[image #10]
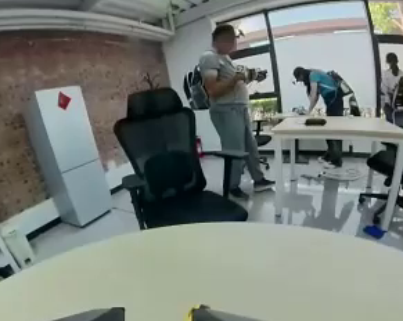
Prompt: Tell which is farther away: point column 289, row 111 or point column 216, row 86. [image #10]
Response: point column 289, row 111

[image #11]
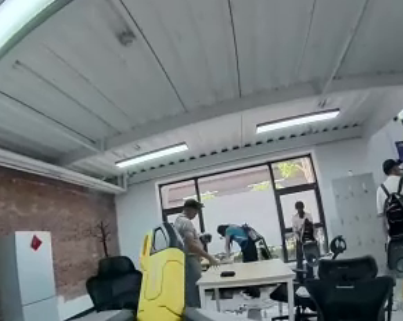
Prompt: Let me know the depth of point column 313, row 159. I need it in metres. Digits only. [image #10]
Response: 3.27

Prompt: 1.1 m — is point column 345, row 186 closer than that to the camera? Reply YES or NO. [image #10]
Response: NO

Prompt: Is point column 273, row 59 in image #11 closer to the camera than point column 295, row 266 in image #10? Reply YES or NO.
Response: NO

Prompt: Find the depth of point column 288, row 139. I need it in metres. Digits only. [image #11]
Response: 4.47

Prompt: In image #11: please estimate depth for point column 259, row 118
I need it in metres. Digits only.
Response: 3.51

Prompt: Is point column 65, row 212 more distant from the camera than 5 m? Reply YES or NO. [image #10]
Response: NO

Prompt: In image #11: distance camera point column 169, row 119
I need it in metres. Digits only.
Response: 2.95

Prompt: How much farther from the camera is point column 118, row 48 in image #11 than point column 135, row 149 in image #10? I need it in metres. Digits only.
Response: 0.48

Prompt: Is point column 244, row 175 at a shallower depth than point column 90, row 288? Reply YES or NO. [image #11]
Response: NO

